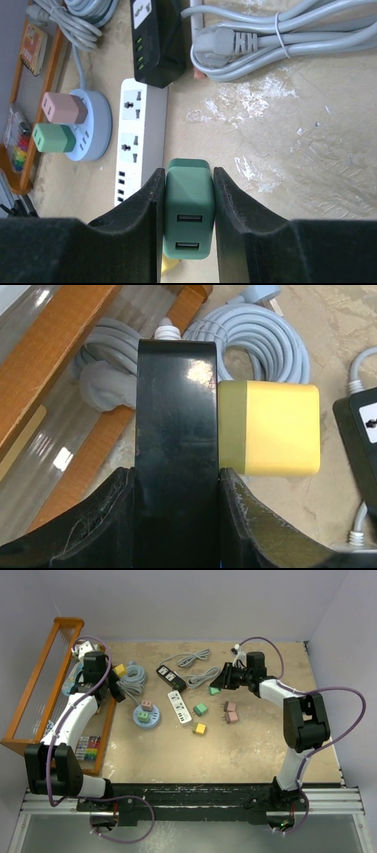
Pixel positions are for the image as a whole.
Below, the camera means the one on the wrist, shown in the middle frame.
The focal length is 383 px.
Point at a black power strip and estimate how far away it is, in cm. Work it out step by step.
Location: (175, 408)
Edges: (137, 480), (218, 480)
Size in pixels = 218 − 137 = 81 px
Physical size ≈ 2.7 cm
Depth = focal length × physical size / size in pixels = 383 × 2.7 / 81 = 12.8 cm
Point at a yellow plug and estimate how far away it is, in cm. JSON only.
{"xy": [267, 428], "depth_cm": 16.1}
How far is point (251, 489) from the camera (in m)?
0.344
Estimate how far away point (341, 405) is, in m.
0.363
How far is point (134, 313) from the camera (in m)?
0.325
